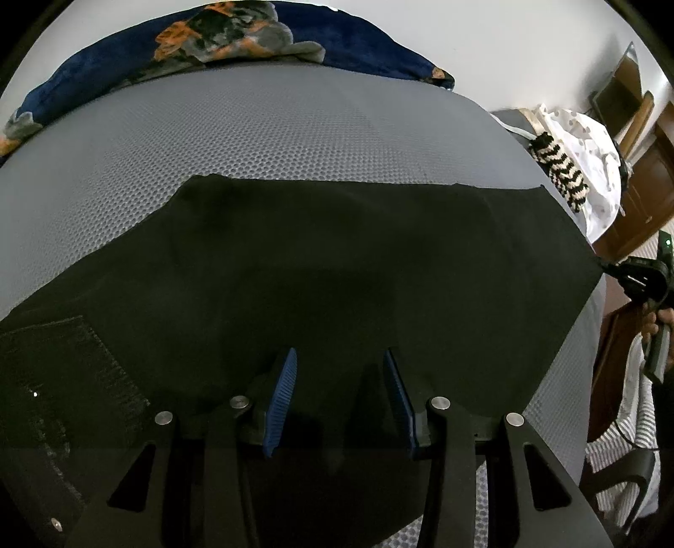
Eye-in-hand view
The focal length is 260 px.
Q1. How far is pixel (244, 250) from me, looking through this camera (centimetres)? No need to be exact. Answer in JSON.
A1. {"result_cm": 14}

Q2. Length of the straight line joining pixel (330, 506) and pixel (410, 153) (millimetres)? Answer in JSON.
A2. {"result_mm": 316}

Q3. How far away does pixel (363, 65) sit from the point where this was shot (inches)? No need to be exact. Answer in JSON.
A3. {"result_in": 14}

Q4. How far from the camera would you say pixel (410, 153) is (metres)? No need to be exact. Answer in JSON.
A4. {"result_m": 0.26}

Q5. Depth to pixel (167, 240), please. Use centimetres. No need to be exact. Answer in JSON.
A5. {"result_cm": 13}

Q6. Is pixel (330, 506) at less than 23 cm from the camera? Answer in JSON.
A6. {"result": true}

